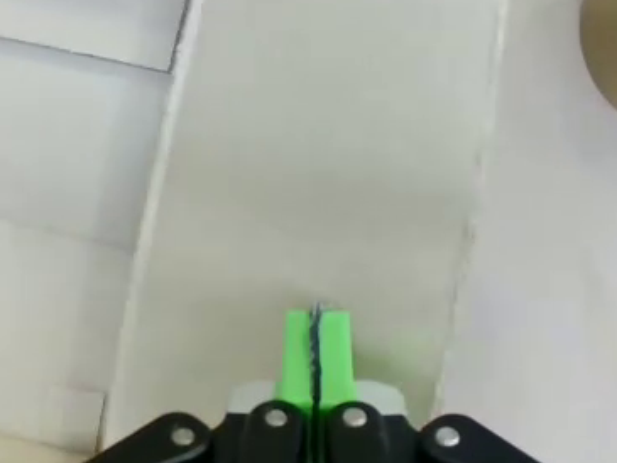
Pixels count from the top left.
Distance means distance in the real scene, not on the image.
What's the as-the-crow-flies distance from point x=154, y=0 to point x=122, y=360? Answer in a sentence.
The segment joining point x=154, y=0 and point x=122, y=360 has a length of 19.8 cm.
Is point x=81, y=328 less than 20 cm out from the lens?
No
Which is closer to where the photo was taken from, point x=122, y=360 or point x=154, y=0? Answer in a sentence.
Measured from the camera, the closer of point x=122, y=360 and point x=154, y=0 is point x=122, y=360.
